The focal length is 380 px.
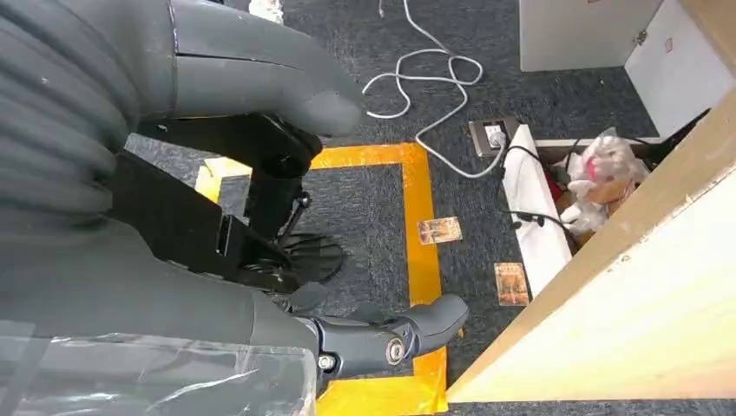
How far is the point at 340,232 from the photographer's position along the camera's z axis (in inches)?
33.45

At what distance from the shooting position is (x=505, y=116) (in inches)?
40.70

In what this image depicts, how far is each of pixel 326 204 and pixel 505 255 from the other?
1.374 feet

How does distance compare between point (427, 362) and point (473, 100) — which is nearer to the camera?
point (427, 362)

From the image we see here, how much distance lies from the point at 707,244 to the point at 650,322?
115mm

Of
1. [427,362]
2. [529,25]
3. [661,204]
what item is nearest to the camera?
[661,204]

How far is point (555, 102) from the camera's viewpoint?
41.87 inches

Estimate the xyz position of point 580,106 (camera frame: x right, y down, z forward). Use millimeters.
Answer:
(600, -297, 1056)

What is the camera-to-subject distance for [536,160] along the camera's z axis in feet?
2.382

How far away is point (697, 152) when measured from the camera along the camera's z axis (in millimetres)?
96

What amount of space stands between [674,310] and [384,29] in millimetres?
1219

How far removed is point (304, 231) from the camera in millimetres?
850

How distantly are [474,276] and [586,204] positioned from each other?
0.257 meters

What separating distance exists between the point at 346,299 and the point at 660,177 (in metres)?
0.704

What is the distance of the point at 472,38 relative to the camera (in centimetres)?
120.3

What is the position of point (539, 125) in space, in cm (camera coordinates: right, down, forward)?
(46.6, -23.4, 102.1)

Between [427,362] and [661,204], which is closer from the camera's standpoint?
[661,204]

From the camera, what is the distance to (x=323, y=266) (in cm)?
80.7

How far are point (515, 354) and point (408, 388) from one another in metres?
0.464

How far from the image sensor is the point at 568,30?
3.345 ft

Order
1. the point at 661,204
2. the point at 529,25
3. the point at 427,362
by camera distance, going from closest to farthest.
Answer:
1. the point at 661,204
2. the point at 427,362
3. the point at 529,25

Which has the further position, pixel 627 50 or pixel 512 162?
pixel 627 50

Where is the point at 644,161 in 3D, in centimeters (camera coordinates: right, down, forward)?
(56.4, -10.1, 76.1)
